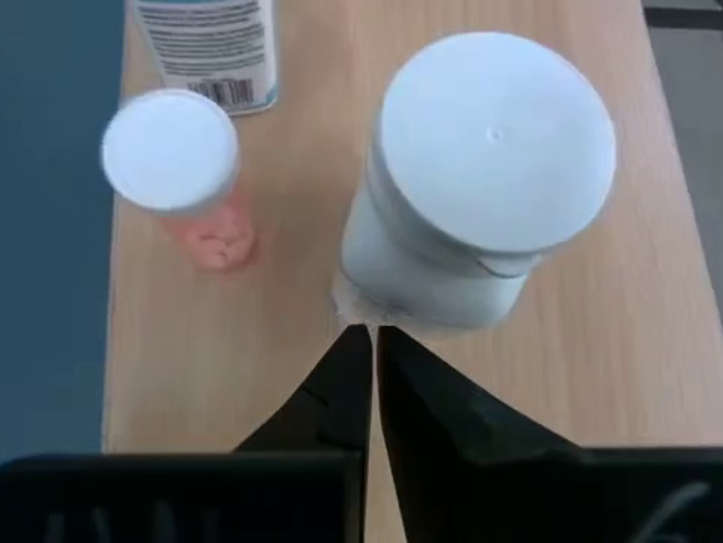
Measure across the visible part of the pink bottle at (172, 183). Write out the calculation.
Physical size ~ 2.3 cm
Endpoints: (121, 194), (237, 171)
Size in pixels = sqrt((237 - 121)**2 + (194 - 171)**2) = 118 px
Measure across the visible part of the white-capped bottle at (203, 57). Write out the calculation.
Physical size ~ 3.4 cm
Endpoints: (155, 57), (276, 57)
Size in pixels = 276 - 155 = 121 px
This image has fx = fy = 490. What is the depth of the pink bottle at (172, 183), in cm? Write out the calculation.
Distance = focal length * physical size / size in pixels = 490 * 2.3 / 118 = 9.6 cm
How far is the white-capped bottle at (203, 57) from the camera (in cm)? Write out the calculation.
Distance = focal length * physical size / size in pixels = 490 * 3.4 / 121 = 13.8 cm
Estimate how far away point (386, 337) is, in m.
0.10
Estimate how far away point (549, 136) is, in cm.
7.7
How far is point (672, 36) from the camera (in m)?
1.40
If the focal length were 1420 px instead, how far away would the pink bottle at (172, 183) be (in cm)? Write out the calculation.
Distance = focal length * physical size / size in pixels = 1420 * 2.3 / 118 = 27.7 cm
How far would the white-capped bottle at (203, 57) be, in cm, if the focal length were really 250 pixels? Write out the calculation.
Distance = focal length * physical size / size in pixels = 250 * 3.4 / 121 = 7.0 cm
